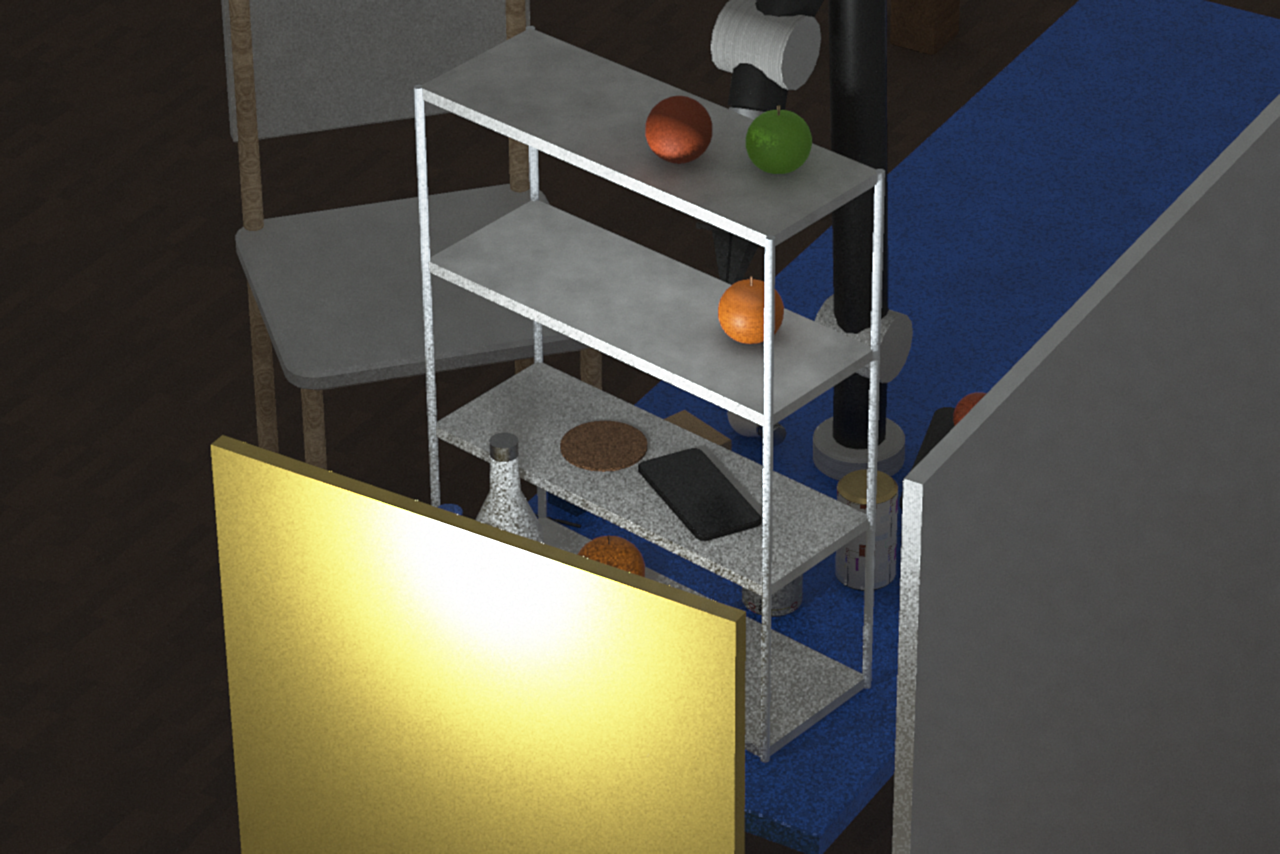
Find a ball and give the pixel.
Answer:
(678, 129)

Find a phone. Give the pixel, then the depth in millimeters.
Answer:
[699, 494], 4425 millimeters

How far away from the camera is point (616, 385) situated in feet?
20.964

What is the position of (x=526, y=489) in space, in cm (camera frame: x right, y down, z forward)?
(-16.4, 9.0, 615.7)

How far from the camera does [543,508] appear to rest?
4.762 meters

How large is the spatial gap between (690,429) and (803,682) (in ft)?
1.601

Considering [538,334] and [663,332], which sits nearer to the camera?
[663,332]

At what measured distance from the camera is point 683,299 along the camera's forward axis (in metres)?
4.373

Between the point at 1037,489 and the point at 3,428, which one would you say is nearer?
the point at 1037,489

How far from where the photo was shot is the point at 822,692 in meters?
4.491

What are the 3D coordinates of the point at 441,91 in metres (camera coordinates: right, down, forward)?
(-0.202, -0.341, 4.323)

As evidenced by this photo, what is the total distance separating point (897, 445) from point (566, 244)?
57.1cm

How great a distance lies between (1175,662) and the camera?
4800 mm

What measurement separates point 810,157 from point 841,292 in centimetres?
54.7

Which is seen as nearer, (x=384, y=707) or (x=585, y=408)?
(x=384, y=707)

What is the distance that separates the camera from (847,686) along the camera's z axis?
14.762 feet

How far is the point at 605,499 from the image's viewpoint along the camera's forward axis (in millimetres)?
4433

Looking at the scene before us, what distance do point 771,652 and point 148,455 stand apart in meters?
1.906

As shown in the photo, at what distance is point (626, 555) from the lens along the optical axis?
4.591 m
